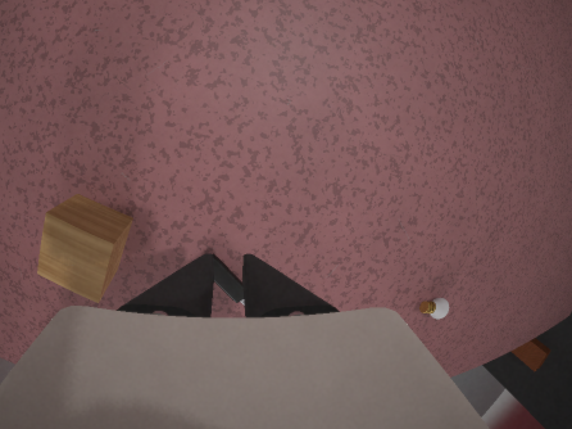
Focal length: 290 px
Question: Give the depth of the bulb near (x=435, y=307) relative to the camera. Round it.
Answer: 24 centimeters

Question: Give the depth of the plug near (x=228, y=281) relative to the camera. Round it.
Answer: 18 centimeters

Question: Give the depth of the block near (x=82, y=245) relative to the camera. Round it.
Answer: 12 centimeters

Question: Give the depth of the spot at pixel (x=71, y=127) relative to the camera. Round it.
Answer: 13 centimeters

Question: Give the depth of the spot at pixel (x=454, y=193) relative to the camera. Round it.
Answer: 22 centimeters

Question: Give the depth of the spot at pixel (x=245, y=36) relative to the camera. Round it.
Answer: 14 centimeters

